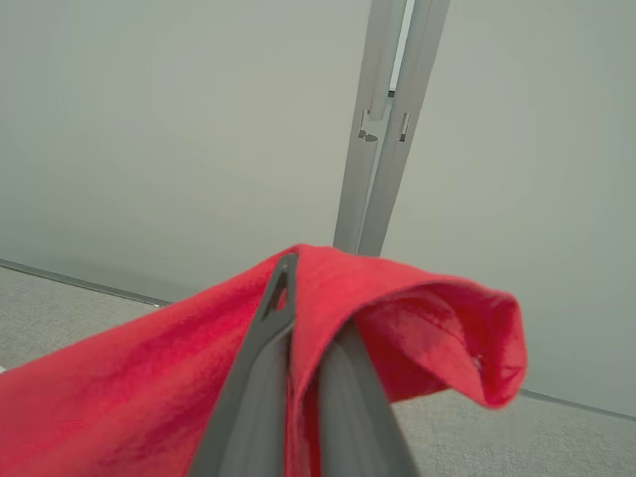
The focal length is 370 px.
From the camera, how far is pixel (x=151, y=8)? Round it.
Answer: 0.42 metres
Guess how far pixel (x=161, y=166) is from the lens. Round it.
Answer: 0.53 metres
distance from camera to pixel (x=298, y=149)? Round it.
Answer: 0.49 metres
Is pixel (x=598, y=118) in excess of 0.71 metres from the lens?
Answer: nope
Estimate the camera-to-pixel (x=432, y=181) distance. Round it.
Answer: 0.50 metres
